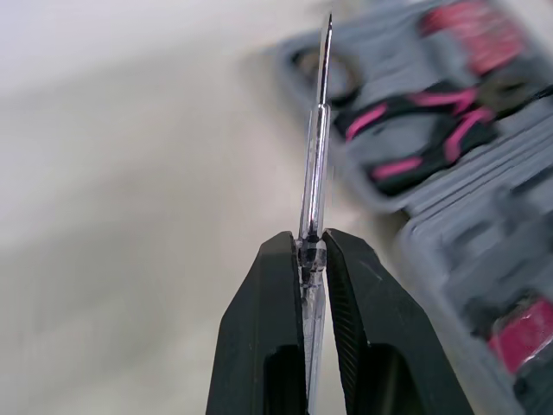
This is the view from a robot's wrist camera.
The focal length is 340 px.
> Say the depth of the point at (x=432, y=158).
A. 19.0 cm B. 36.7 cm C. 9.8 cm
A. 19.0 cm
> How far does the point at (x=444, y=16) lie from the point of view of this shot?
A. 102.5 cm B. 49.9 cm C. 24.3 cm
C. 24.3 cm
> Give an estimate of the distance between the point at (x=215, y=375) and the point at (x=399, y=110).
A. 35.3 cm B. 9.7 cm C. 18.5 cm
C. 18.5 cm
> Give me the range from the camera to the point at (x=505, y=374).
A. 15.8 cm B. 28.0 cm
A. 15.8 cm
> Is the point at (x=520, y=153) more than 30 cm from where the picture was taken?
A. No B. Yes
A. No
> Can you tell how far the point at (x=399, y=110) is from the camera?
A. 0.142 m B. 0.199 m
B. 0.199 m
